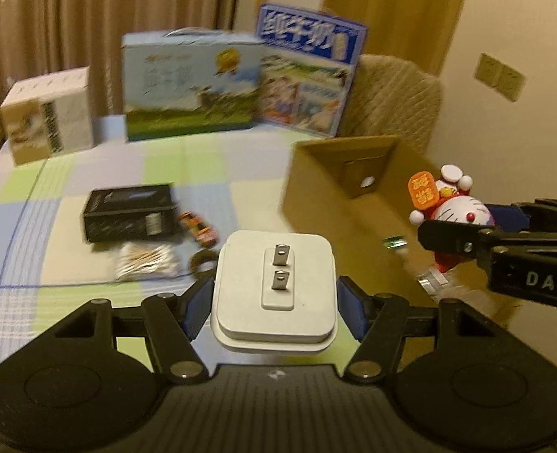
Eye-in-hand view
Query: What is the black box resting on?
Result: The black box is resting on the table, which is covered by a cloth.
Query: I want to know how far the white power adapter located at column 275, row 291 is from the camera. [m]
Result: 0.133
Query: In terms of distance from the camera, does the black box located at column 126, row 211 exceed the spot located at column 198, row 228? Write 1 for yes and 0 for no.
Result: 0
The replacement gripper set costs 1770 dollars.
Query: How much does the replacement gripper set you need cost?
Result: 1770 dollars
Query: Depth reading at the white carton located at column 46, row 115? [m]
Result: 0.409
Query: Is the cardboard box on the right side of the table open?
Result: Yes, the cardboard box on the right is open.
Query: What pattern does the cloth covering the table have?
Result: Pale multicoloured stripes
